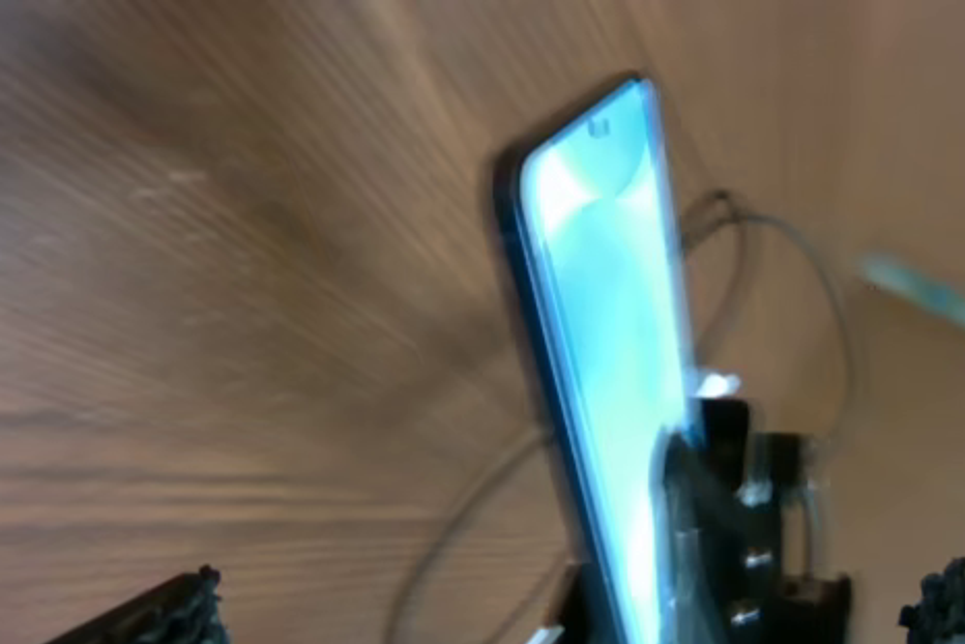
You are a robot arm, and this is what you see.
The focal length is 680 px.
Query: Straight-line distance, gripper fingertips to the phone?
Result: 75 millimetres
